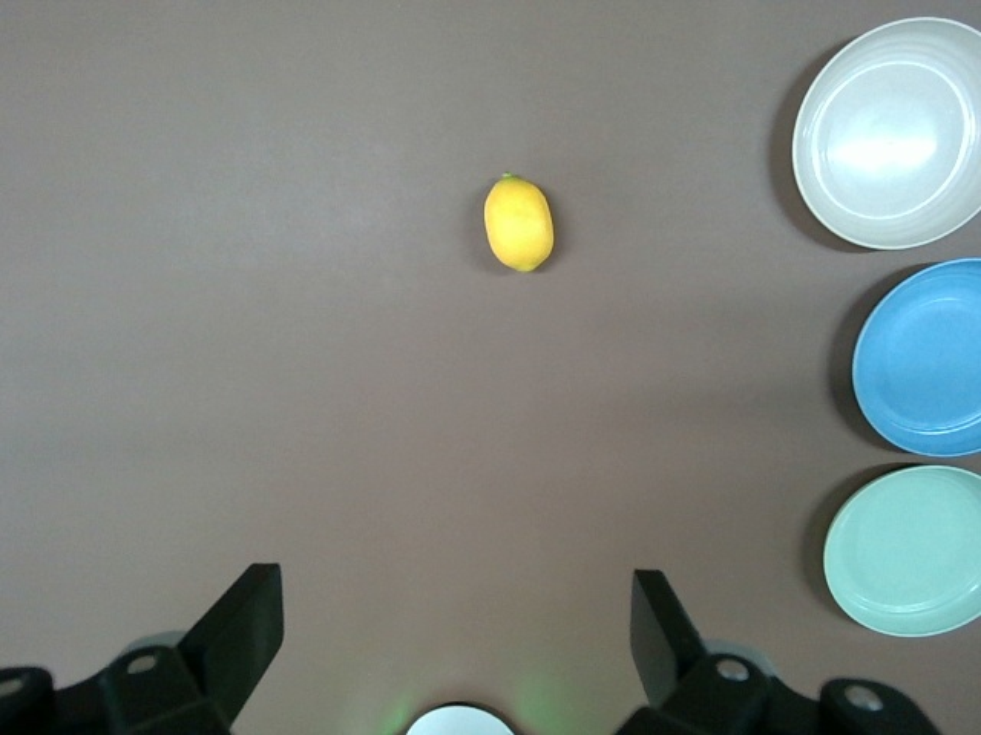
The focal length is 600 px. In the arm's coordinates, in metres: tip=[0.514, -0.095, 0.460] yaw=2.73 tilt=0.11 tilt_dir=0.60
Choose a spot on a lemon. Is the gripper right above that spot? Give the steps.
Lemon: at (518, 224)
Going straight down, the gripper lands at: (511, 352)
Offset right in the picture ≈ 0.011 m
Offset up in the picture ≈ 0.126 m
Picture right, in the arm's axes = (cos(yaw), sin(yaw)) = (cos(2.73), sin(2.73)) = (-0.916, 0.400)
Picture up, in the arm's axes = (-sin(yaw), cos(yaw)) = (-0.400, -0.916)
Move = offset right × picture right + offset up × picture up = 0.011 × (-0.916, 0.400) + 0.126 × (-0.400, -0.916) = (-0.060, -0.111) m
New position = tip + move = (0.514, -0.095) + (-0.060, -0.111) = (0.454, -0.206) m
Distance to move = √((-0.060)² + (-0.111)²) = 0.126 m
Lined up (within 0.02 m)? 0.126 ≥ 0.02, so no
